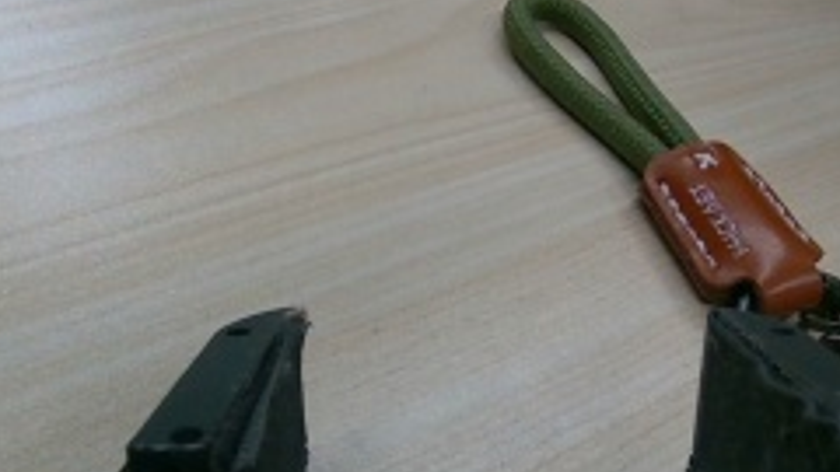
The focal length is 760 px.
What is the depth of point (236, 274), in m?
0.14
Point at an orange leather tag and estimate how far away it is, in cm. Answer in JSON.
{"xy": [736, 239], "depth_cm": 14.5}
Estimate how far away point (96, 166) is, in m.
0.14
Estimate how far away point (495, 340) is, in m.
0.14
